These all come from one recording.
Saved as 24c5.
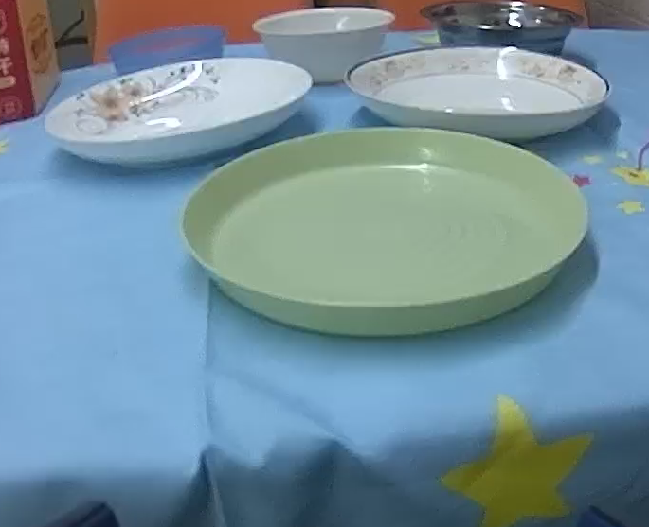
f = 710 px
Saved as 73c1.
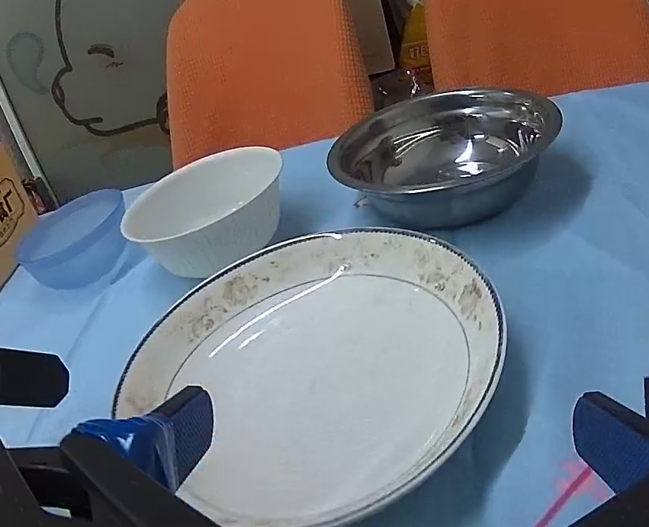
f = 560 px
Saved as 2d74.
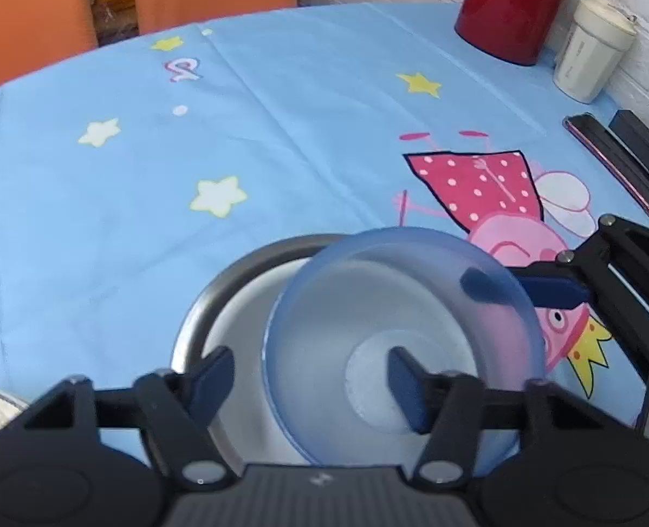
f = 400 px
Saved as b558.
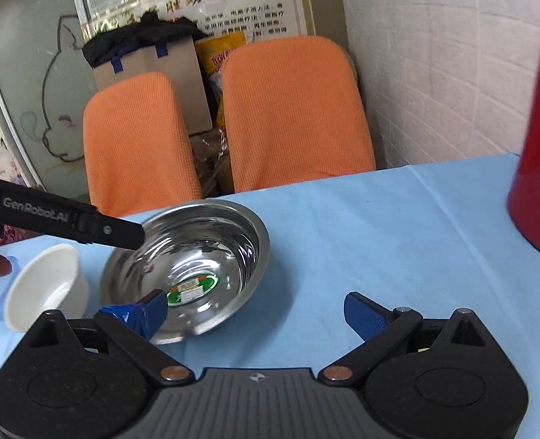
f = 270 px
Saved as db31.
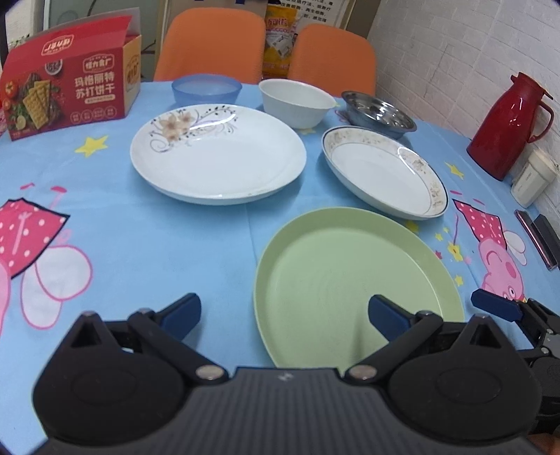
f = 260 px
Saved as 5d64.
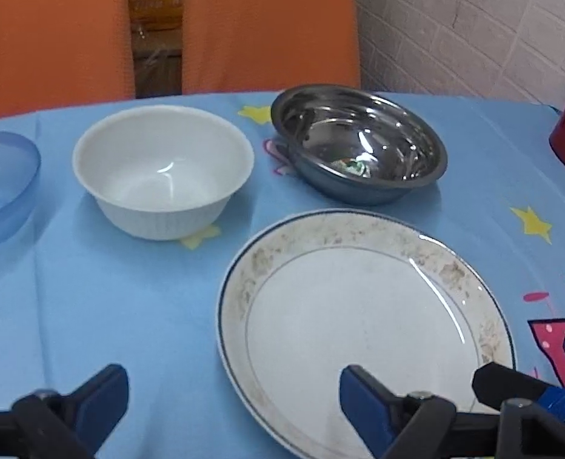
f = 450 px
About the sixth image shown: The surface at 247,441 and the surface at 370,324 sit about ten centimetres from each other.
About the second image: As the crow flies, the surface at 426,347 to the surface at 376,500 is nine centimetres.
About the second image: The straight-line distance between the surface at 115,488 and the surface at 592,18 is ninety centimetres.
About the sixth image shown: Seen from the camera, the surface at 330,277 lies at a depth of twenty-eight centimetres.
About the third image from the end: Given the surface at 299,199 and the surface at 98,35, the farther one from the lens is the surface at 98,35.
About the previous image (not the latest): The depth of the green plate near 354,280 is twenty centimetres.
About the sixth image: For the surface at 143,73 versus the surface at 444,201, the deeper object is the surface at 143,73.
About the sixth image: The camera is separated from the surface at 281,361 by twenty-three centimetres.
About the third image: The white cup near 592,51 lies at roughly thirty-eight centimetres from the camera.
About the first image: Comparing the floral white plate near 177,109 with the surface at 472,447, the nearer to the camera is the surface at 472,447.
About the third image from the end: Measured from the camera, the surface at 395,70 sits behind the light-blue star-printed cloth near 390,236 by forty-two centimetres.
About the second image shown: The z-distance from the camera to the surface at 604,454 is eleven centimetres.
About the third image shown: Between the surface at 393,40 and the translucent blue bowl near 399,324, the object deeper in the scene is the surface at 393,40.
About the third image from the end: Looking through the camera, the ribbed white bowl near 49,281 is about twenty-four centimetres away.
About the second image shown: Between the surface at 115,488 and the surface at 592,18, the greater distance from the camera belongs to the surface at 592,18.
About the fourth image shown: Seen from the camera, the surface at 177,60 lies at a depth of eighty-two centimetres.
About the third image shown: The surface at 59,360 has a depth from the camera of eighteen centimetres.
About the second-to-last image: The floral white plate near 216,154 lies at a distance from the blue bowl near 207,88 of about seventeen centimetres.
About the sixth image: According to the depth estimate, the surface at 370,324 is twenty-six centimetres from the camera.
